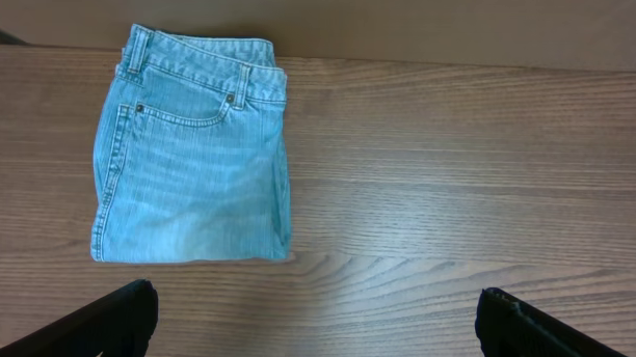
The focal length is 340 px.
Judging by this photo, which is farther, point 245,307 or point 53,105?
point 53,105

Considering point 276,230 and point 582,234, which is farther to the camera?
point 582,234

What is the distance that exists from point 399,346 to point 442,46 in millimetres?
352

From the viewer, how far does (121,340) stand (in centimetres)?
8.0

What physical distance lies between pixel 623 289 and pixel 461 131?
0.259m

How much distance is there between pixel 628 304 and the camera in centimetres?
38.4

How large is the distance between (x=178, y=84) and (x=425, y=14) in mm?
283

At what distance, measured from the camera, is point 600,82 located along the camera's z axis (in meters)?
0.441

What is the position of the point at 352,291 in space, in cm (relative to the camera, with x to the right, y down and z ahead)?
(4.0, 13.0, 38.9)

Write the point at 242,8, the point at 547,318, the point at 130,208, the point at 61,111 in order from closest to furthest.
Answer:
the point at 547,318 → the point at 242,8 → the point at 130,208 → the point at 61,111

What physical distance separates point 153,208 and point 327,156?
0.700 ft

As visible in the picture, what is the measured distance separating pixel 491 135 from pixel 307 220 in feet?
0.843

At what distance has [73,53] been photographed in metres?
0.455

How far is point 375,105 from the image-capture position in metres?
0.437

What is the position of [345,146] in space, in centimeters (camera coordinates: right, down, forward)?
(3.5, -4.0, 42.6)

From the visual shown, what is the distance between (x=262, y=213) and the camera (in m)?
0.356

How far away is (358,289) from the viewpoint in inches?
15.33

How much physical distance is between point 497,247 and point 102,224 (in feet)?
1.489

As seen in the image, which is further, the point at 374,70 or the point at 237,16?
the point at 374,70

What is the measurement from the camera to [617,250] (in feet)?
1.301

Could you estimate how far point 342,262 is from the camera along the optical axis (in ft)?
1.299

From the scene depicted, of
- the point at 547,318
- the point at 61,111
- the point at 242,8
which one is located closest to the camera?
the point at 547,318

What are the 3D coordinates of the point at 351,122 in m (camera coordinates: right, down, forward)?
(0.043, -0.071, 0.432)
